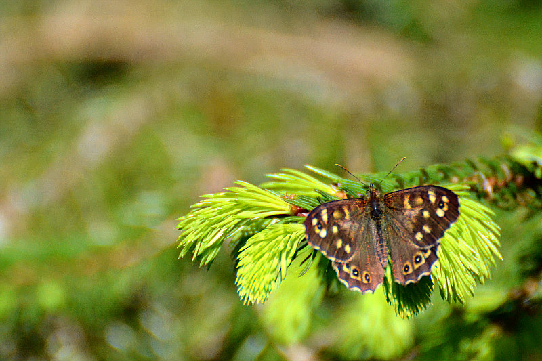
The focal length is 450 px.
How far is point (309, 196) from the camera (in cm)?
14.9
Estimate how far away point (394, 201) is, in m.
0.14
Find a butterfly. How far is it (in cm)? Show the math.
Position in the image: (383, 233)
Edges: (312, 246), (459, 215)
Span in pixels = sqrt((459 - 312)^2 + (246 - 215)^2) = 150 px
Real span ≈ 4.4 cm
Depth = focal length * real span / span in pixels = 450 * 4.4 / 150 = 13.2 cm
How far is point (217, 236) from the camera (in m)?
0.14
